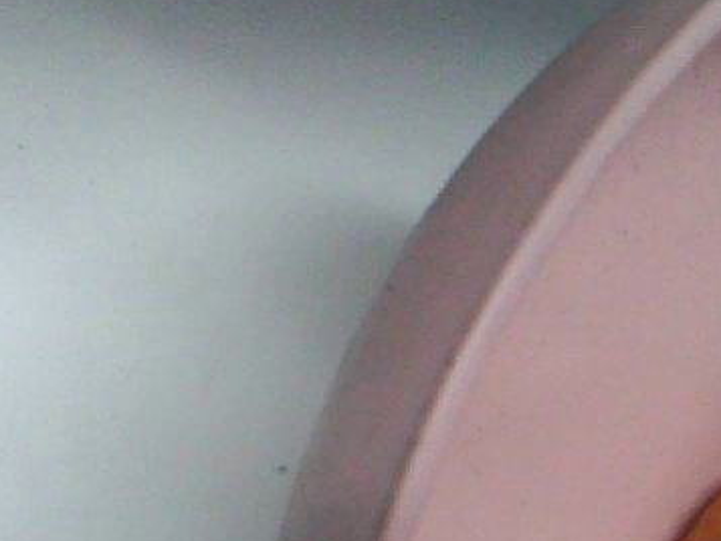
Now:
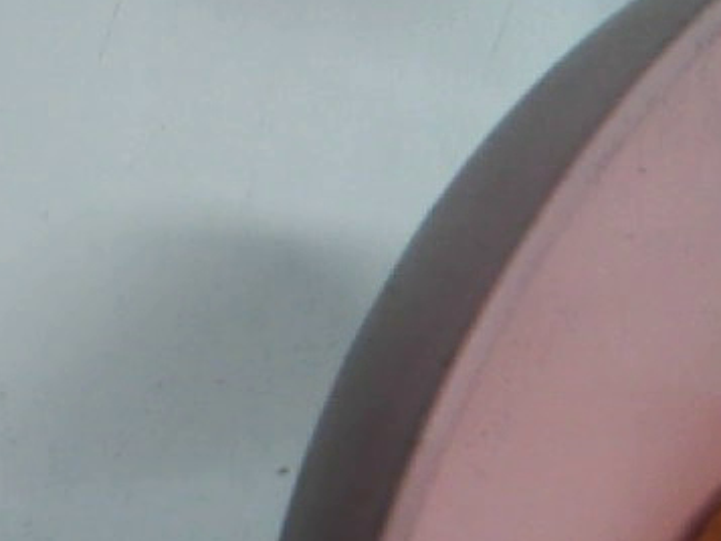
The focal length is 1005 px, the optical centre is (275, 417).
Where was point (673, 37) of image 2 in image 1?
moved
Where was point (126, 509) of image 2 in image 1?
out of view
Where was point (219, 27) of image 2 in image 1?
out of view
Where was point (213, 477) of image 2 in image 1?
out of view
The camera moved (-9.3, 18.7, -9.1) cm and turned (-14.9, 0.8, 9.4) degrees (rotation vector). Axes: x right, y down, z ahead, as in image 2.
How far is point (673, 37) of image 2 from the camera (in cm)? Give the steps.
Match in image 1: it moved, so can't triangulate
Depth: about 8.9 cm
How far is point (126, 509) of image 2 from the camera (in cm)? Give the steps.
Match in image 1: out of view, so can't triangulate
Depth: about 30.8 cm
